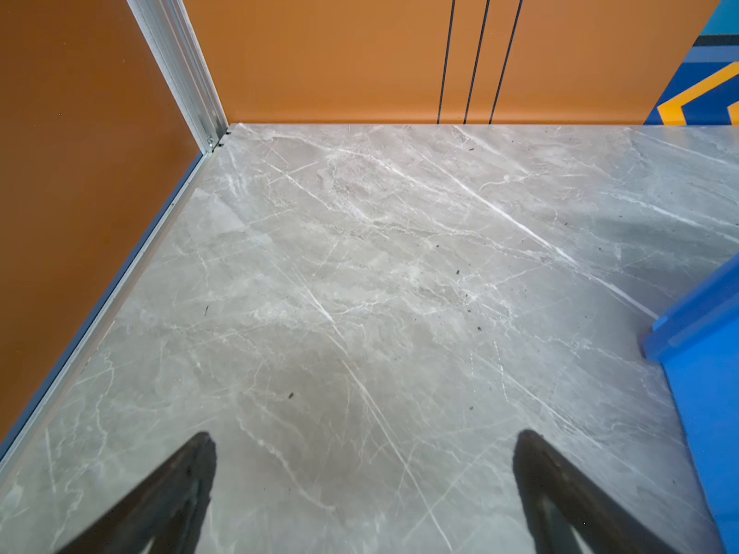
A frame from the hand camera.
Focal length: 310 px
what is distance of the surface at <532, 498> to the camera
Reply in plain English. From the lens, the surface at <532, 498> is about 0.088 m away.
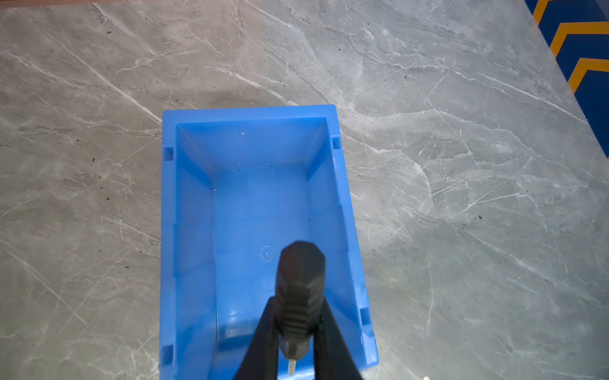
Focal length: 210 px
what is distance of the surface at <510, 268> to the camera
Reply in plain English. From the lens, the surface at <510, 268> is about 0.318 m away.
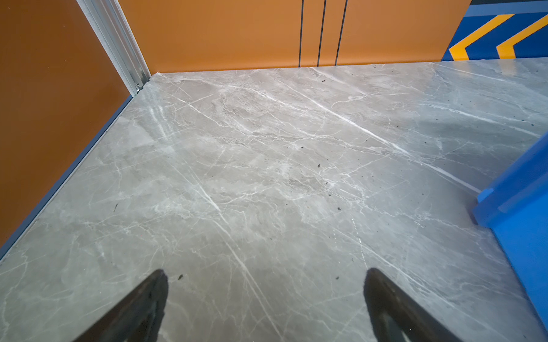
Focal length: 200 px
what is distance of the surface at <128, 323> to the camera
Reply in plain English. From the lens, the surface at <128, 323> is about 0.067 m away.
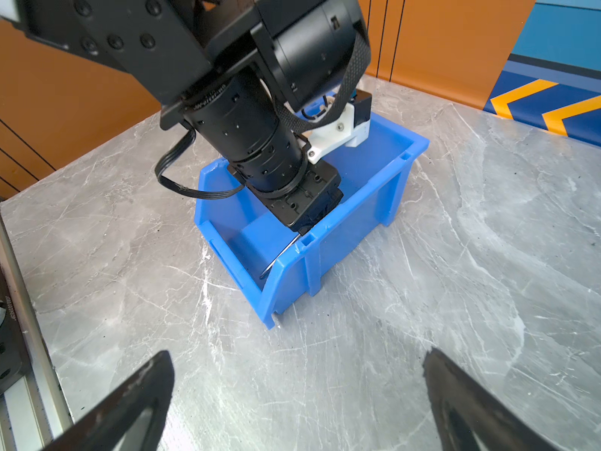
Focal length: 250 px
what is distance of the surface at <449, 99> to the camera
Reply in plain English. From the lens, the surface at <449, 99> is about 0.522 m away.
